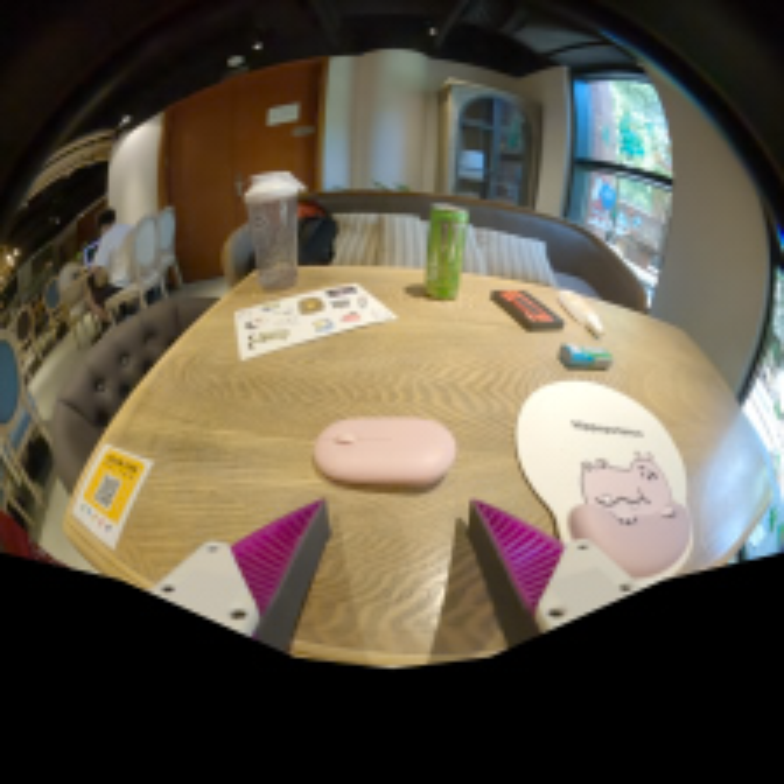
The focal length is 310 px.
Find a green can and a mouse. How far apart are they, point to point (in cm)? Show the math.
Green can: at (446, 225), depth ≈ 39.4 cm
Mouse: at (372, 449), depth ≈ 22.1 cm
Gap across the image ≈ 29.7 cm
Depth gap = 39.4 - 22.1 = 17.3 cm
Straight-line distance = sqrt(gap across the image^2 + depth gap^2) = sqrt(29.7^2 + 17.3^2) = 34.4 cm
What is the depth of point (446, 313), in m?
0.43
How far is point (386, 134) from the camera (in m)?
2.11
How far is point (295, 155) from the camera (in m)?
2.24
